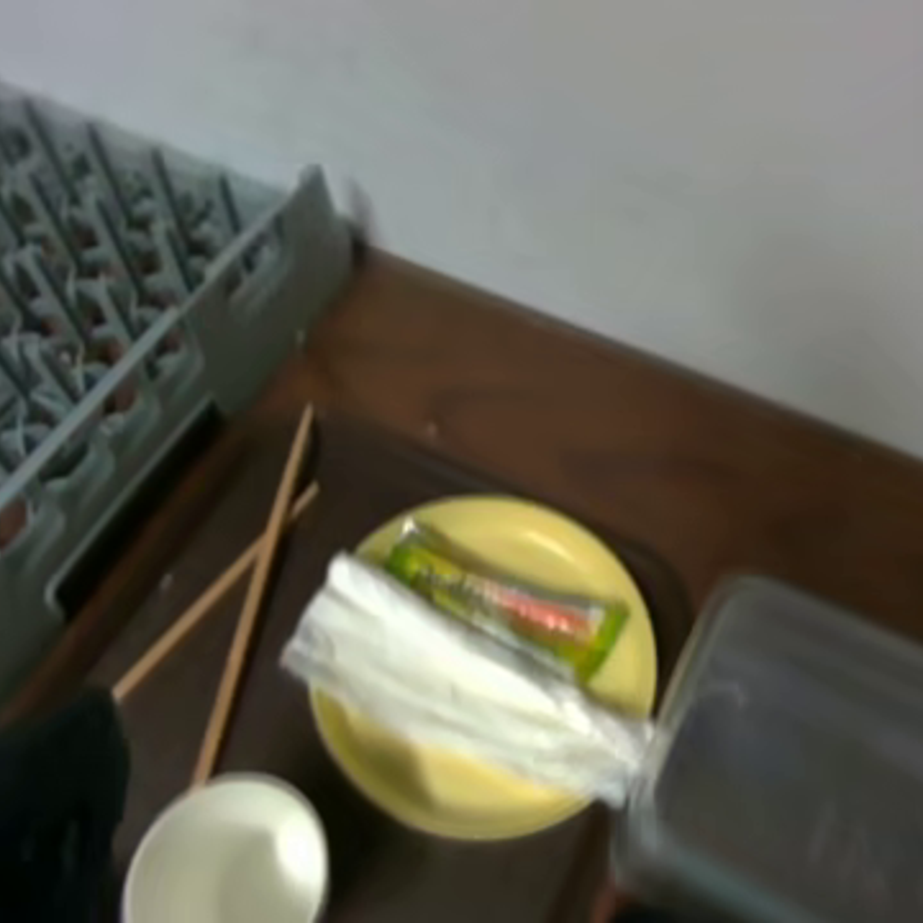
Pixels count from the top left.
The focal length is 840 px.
<question>With x growing to the right, is centre_x minus the white bowl at pixel (229, 867)'s x greater than zero?</question>
<answer>yes</answer>
<question>Suppose a camera move to centre the white bowl at pixel (229, 867) is too small. Which side of centre will the white bowl at pixel (229, 867) still be on, right or left?</question>
<answer>left</answer>
